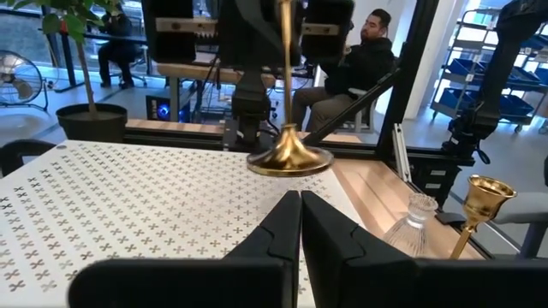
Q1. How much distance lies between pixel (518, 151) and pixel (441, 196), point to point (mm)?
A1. ~3556 mm

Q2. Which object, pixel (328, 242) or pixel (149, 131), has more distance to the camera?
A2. Pixel (149, 131)

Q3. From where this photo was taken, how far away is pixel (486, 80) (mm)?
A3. ~708 mm

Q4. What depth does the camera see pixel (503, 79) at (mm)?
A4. ~683 mm

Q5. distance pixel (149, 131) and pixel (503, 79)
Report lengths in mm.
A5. ~915 mm

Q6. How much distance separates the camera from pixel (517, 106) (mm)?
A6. ~3915 mm

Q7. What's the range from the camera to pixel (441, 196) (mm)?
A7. ~925 mm

